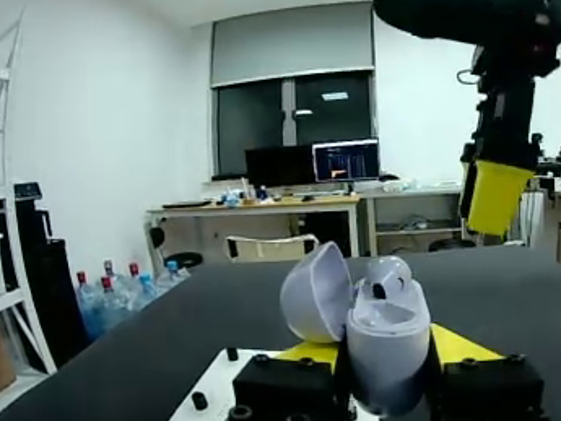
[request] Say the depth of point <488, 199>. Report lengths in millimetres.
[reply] 145 mm
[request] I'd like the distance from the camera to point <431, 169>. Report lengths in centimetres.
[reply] 267.8 cm
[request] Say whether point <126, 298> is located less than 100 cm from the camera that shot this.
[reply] No
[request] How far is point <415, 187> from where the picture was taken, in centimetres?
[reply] 225.8 cm
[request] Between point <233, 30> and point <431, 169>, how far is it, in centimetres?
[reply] 237.4 cm
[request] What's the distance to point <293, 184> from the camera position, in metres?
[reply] 2.682 m
